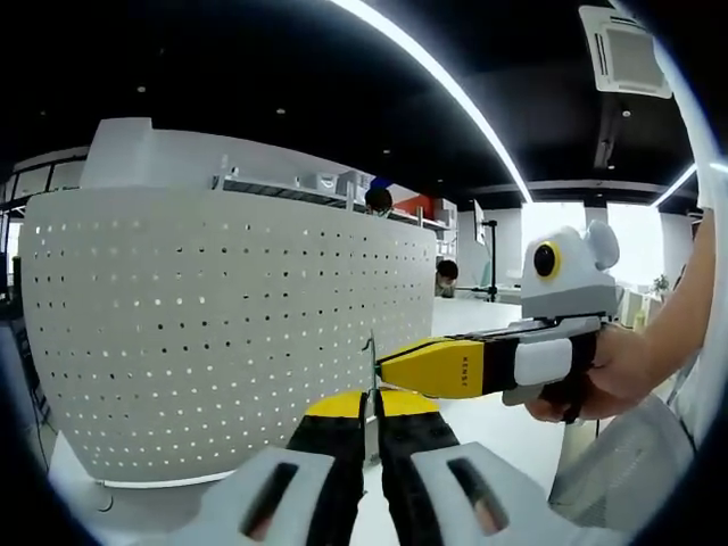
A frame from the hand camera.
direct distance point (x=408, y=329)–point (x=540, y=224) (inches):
217.0
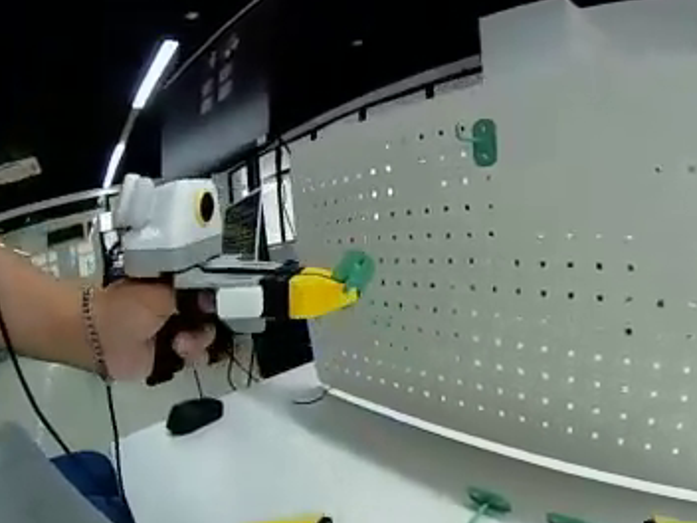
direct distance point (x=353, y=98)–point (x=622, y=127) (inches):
176.7
